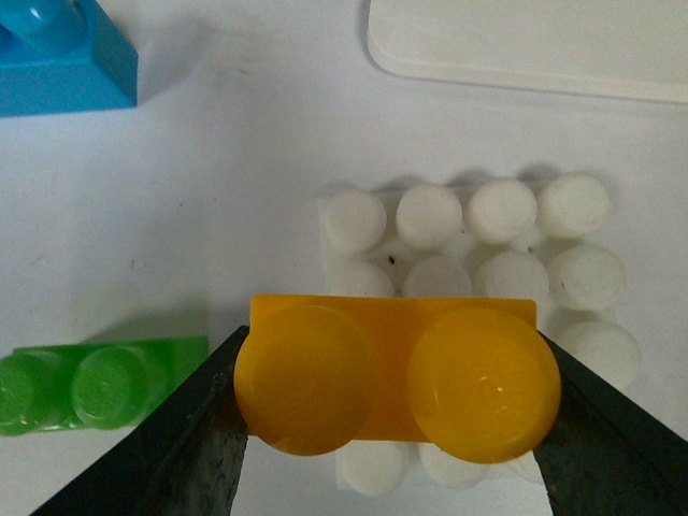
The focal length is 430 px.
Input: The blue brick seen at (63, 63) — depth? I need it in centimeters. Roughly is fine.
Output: 18 cm
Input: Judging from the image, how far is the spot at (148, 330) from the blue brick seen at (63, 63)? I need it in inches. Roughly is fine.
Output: 5 in
